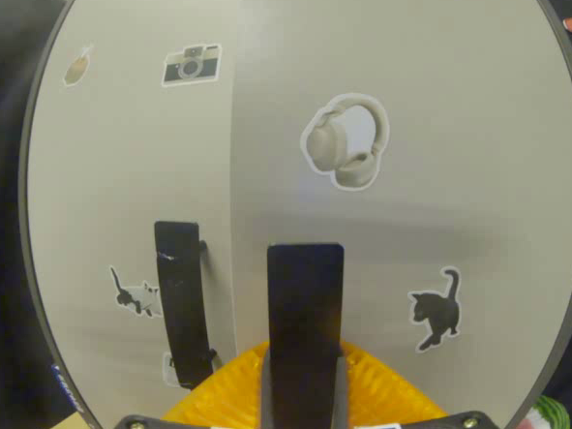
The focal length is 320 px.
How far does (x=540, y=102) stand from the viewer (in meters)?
0.131

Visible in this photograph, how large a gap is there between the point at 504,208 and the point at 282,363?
5.88 inches

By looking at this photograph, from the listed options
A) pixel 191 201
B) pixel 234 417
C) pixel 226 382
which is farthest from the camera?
pixel 191 201

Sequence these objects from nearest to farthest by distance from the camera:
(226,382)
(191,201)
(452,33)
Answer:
(226,382), (452,33), (191,201)

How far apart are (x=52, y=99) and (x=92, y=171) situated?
0.126m

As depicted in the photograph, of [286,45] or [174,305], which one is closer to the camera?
[286,45]

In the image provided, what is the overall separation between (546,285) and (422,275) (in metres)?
0.099

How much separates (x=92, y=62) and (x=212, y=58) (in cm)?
13.8

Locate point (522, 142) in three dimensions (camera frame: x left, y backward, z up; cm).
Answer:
(-13.7, -13.7, 4.8)

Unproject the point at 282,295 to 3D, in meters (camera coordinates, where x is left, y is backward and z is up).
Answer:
(0.002, -0.114, -0.035)

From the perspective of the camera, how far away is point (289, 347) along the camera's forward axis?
11.4 centimetres

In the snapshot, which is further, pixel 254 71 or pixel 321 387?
pixel 254 71

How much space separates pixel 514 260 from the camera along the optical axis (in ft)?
0.481

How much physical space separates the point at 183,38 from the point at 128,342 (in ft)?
0.965

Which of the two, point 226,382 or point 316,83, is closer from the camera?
point 226,382

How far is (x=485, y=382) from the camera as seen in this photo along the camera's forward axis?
0.522 feet

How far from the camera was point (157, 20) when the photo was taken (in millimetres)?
209

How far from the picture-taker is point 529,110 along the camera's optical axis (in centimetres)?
13.3

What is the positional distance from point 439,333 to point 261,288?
0.368ft

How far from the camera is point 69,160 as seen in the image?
225mm

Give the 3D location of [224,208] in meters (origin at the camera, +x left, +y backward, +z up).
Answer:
(0.042, -0.205, 0.004)

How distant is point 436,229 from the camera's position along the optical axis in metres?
0.149

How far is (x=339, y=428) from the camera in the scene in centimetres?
6.6
